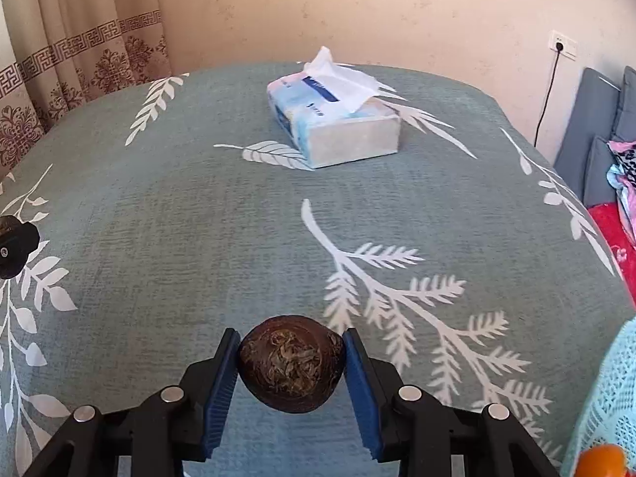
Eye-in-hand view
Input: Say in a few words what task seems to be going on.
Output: Gripping a round brown object
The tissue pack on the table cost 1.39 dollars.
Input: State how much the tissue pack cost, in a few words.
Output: 1.39 dollars
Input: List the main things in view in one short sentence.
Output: A round dark brown object between gripper jaws, a tissue pack, a leaf-patterned tablecloth, a curtain, a wall outlet with a plug and a light blue basket are in view.
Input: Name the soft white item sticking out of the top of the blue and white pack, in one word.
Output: Tissue
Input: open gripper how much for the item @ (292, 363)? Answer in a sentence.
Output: The item @ (292, 363) is approximately 38 mm in width.
